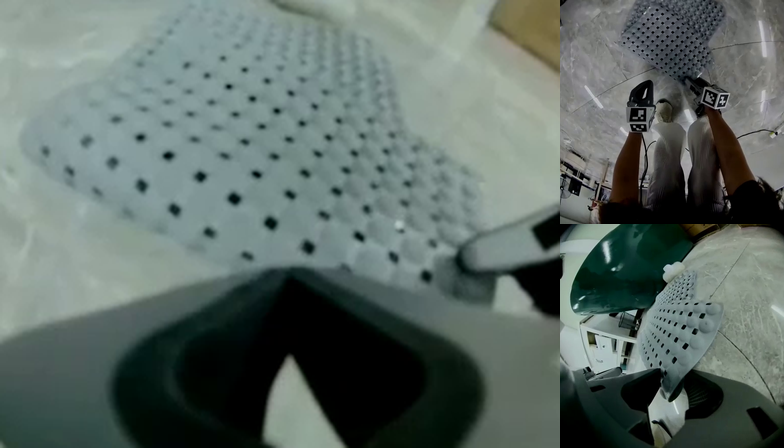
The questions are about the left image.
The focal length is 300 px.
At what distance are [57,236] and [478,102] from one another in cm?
55.7

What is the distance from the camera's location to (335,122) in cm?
26.8

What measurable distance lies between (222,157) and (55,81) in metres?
0.23

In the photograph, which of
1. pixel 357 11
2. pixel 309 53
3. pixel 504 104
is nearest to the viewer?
pixel 309 53

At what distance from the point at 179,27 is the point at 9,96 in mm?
233

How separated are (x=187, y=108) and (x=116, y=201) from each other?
0.322ft

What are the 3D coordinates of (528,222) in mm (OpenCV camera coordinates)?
(159, 9, 171)

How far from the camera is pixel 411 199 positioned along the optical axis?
0.802ft

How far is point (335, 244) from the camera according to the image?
0.21m

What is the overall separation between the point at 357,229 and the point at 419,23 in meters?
0.57

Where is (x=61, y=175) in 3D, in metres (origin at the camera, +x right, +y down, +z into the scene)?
(-0.176, -0.029, 0.219)

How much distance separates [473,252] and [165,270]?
217 mm

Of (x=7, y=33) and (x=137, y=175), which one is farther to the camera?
(x=7, y=33)

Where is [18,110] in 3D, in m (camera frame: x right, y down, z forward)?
(-0.269, -0.095, 0.243)

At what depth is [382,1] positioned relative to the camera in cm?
53.9

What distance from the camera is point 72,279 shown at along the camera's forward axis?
0.669 ft

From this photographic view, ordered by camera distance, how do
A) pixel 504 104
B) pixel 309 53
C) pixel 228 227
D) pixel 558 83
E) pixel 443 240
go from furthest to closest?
1. pixel 558 83
2. pixel 504 104
3. pixel 309 53
4. pixel 443 240
5. pixel 228 227

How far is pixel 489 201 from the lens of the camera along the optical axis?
1.012 ft

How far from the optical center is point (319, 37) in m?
0.39

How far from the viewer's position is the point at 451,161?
0.29 meters

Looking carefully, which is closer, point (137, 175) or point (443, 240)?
point (137, 175)

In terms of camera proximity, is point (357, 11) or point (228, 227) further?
point (357, 11)

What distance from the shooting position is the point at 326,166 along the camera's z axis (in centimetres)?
23.7
